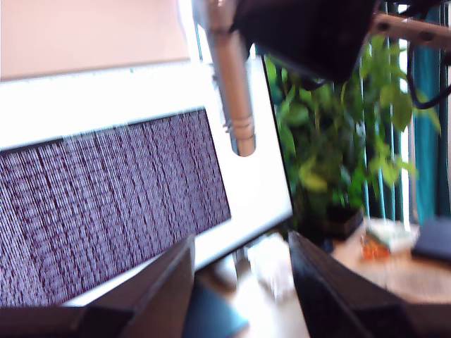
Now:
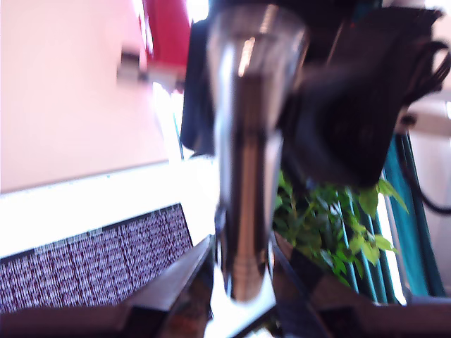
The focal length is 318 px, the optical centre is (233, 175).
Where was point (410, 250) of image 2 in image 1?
[424, 180]
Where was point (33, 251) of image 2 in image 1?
[62, 139]
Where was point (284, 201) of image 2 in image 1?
[310, 116]
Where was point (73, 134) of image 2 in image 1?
[93, 21]
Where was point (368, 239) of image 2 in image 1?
[390, 159]
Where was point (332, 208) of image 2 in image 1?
[358, 125]
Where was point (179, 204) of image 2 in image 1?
[203, 110]
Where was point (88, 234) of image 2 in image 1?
[114, 128]
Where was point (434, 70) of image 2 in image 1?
out of view
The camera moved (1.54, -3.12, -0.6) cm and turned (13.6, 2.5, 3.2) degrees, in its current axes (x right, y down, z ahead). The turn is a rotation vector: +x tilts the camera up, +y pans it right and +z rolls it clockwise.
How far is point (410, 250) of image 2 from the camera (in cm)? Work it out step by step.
In image 1: (424, 180)
Lens distortion: small
Without the rotation = (424, 180) rotated by (-13.6, -2.5, -3.2) degrees = (413, 246)
Parallax in y = 246 - 250 = -4 px, too small to triangulate
Depth ≈ 209.6 cm
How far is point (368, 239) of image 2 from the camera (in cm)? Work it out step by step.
In image 1: (390, 159)
Lens distortion: small
Without the rotation = (390, 159) rotated by (-13.6, -2.5, -3.2) degrees = (376, 226)
Parallax in y = 226 - 239 = -13 px
Pixels from centre = 226 - 175 = 51 px
Depth = (focal length × move down - pixels from centre × move ahead) / parallax = (318 × (-3.12) - 51 × (-0.6)) / (-13) = (-992.16 - (-30.6)) / (-13) = -961.56 / (-13) = 74.0 cm
